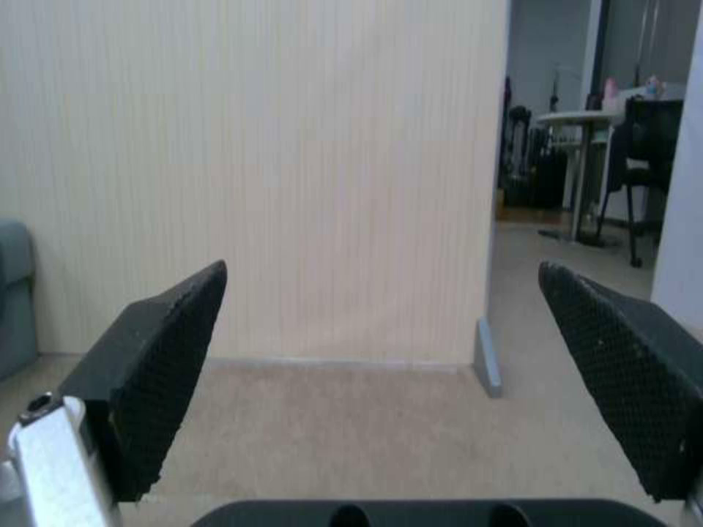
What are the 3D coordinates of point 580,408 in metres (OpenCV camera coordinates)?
(0.549, 0.258, 0.843)

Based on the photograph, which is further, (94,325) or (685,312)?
(685,312)

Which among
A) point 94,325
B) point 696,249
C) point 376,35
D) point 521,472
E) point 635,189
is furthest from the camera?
point 635,189

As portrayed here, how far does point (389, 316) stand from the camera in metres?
0.991

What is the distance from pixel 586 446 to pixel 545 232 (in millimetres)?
2593

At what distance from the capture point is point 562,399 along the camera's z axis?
88.0cm

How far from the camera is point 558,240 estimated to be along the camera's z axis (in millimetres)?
2744

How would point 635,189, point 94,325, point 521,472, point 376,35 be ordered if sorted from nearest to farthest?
point 521,472 → point 376,35 → point 94,325 → point 635,189

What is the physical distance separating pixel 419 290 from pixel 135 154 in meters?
0.777

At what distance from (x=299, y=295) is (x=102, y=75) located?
2.048 ft

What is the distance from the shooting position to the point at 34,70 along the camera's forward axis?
84.9 cm

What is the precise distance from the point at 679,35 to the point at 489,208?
406.3 cm

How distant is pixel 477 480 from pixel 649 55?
184.12 inches

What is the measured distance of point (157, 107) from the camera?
87.4 centimetres

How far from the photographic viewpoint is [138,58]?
849mm

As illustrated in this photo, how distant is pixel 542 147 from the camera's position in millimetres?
4667

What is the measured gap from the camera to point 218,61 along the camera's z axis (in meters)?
0.854

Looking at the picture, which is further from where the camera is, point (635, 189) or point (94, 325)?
point (635, 189)

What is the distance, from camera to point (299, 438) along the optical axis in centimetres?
73.0

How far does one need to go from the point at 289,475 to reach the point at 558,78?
5886mm

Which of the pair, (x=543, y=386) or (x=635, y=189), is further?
(x=635, y=189)

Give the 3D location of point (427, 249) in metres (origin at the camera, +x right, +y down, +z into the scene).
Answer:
(0.204, -0.029, 0.952)

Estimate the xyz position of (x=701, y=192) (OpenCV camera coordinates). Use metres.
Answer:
(1.261, -0.196, 1.268)
